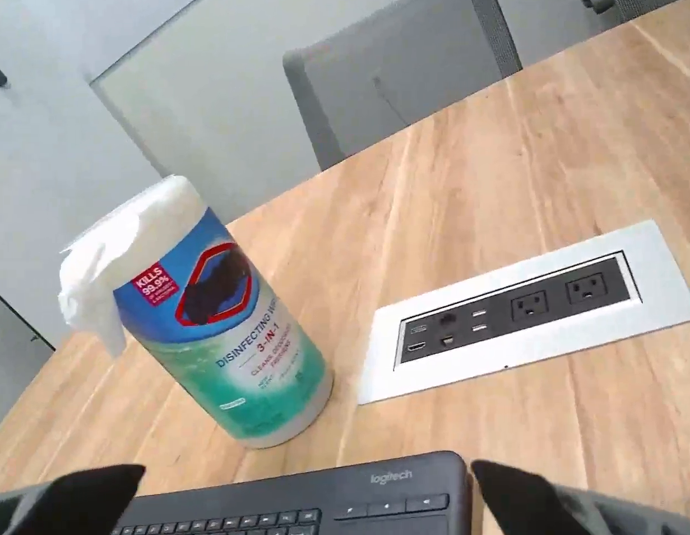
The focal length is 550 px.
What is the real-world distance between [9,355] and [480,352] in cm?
226.2

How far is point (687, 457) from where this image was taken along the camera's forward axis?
26.2cm

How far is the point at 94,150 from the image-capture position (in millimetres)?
2569

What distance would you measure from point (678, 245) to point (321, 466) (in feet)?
0.997

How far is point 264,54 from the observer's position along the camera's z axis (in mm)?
2588

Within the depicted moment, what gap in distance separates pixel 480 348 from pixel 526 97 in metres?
0.476

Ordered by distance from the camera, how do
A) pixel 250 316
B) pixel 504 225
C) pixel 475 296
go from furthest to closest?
pixel 504 225 > pixel 475 296 > pixel 250 316

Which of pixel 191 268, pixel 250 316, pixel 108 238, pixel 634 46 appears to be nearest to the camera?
pixel 108 238

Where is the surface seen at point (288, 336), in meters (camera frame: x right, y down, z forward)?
(-0.043, 0.051, 0.424)

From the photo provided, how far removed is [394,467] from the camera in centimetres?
32.9

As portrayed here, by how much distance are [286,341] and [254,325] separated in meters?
0.035

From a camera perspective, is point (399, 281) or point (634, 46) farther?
point (634, 46)

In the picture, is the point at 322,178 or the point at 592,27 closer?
the point at 322,178

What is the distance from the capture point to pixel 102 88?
2786mm

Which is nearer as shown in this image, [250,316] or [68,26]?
[250,316]

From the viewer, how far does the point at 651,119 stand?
1.769 feet

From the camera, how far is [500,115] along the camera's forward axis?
0.749 meters

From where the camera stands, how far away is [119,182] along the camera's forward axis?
2.655 metres

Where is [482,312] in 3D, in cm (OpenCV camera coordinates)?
(11.2, 3.4, 44.0)

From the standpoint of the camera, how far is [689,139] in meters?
0.482

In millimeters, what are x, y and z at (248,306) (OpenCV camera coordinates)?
(-70, 26, 397)

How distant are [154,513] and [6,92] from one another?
7.951 feet

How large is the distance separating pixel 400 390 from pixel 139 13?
2708 mm
